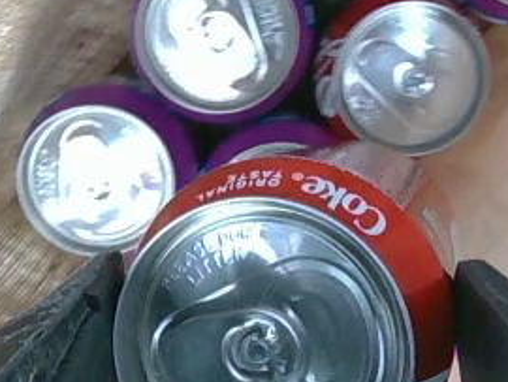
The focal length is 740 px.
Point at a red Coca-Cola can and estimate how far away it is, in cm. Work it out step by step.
Location: (285, 318)
Opposite edges: (115, 323), (452, 323)
Size in pixels = 452 - 115 = 337 px
Real size: about 5.7 cm
Distance from the camera = focal length * real size / size in pixels = 740 * 5.7 / 337 = 12.5 cm
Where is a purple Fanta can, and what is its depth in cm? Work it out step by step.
Location: (108, 155)
Opposite edges: (41, 234), (156, 98)
Size in pixels = sqrt((156 - 41)^2 + (234 - 98)^2) = 178 px
Real size: about 6.3 cm
Distance from the camera = focal length * real size / size in pixels = 740 * 6.3 / 178 = 26.2 cm
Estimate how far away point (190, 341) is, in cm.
12.1
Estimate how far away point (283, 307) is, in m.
0.120
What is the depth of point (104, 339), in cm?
11.9
